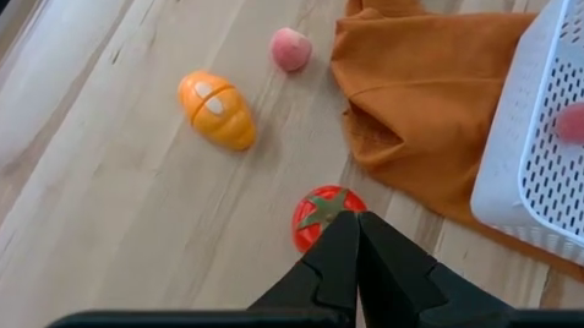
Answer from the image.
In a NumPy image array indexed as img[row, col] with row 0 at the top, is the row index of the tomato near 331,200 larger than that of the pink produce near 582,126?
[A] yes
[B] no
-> A
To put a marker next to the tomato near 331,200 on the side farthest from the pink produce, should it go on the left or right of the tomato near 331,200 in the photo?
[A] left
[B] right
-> A
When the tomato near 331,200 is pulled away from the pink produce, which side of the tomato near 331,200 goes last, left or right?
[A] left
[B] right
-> B
